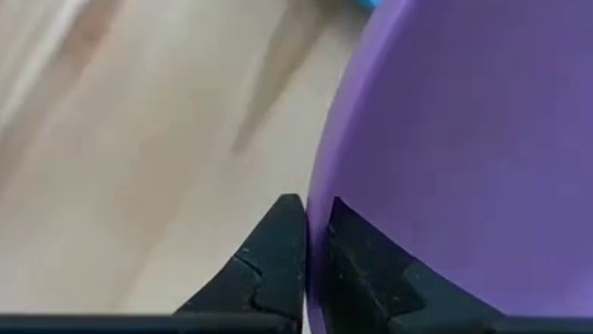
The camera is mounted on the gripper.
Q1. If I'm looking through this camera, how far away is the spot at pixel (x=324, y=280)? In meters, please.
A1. 0.090 meters

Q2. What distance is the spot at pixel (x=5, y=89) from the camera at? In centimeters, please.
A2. 20.8 centimeters

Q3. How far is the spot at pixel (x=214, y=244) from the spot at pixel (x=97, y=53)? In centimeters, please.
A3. 11.7 centimeters

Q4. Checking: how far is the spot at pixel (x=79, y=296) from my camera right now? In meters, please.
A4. 0.232 meters

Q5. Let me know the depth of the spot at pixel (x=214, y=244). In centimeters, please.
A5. 27.0 centimeters

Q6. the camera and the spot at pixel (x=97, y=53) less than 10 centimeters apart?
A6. Nope

